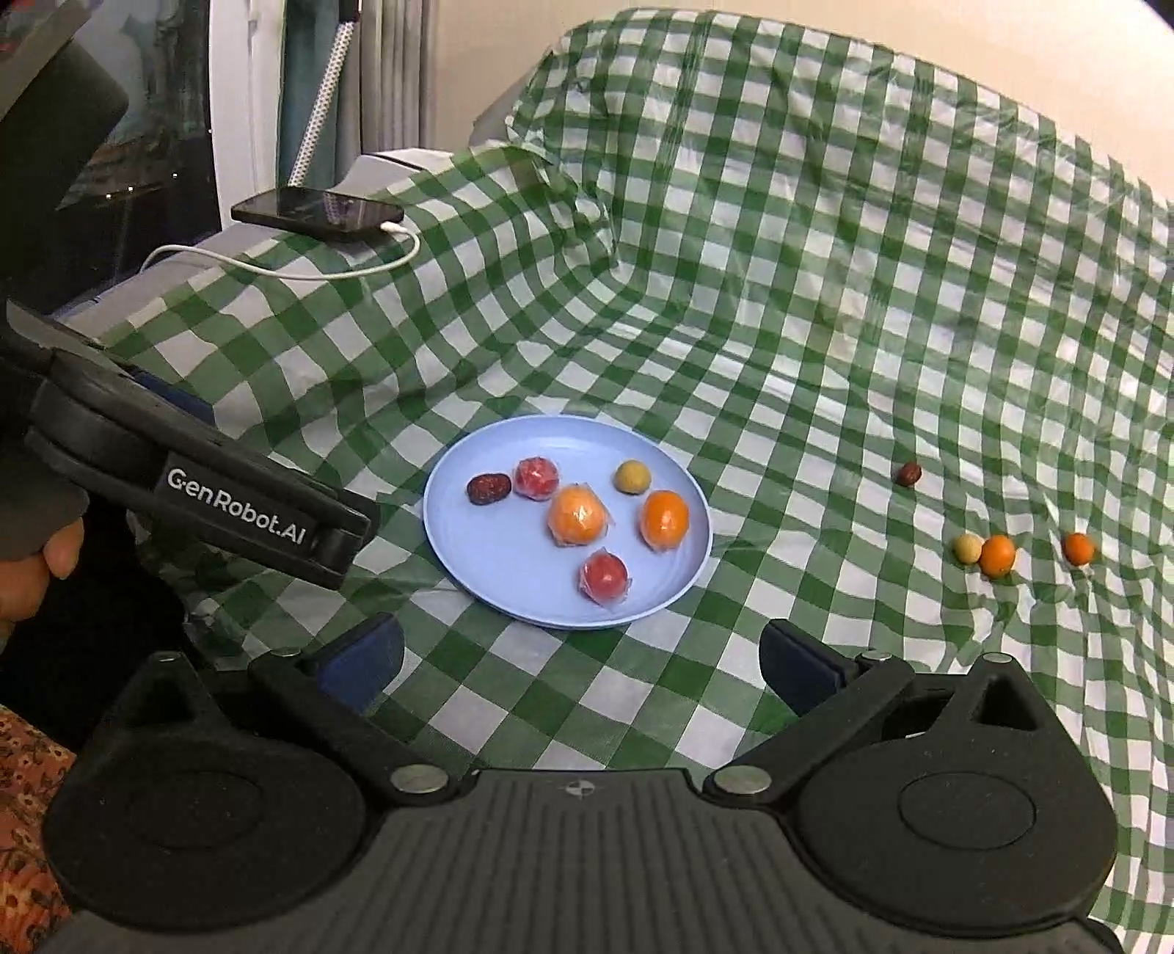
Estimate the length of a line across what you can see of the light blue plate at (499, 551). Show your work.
True size ≈ 19.8 cm
Edge pixels: (428, 481), (705, 563)
Apparent size = √((705 − 428)² + (563 − 481)²) = 289 px
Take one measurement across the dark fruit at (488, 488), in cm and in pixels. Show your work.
True size ≈ 3.2 cm
Edge pixels: (468, 493), (510, 483)
Apparent size = √((510 − 468)² + (493 − 483)²) = 43 px
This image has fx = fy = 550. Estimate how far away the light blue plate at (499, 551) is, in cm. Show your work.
Depth = focal length × true size / apparent size = 550 × 19.8 / 289 = 37.7 cm
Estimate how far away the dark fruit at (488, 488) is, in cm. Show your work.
Depth = focal length × true size / apparent size = 550 × 3.2 / 43 = 40.9 cm
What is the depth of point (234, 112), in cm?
72.6
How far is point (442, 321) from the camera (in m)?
0.472
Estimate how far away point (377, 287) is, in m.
0.400
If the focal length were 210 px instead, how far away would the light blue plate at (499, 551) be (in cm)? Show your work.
Depth = focal length × true size / apparent size = 210 × 19.8 / 289 = 14.4 cm
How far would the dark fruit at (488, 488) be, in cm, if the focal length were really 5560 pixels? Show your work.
Depth = focal length × true size / apparent size = 5560 × 3.2 / 43 = 413.8 cm
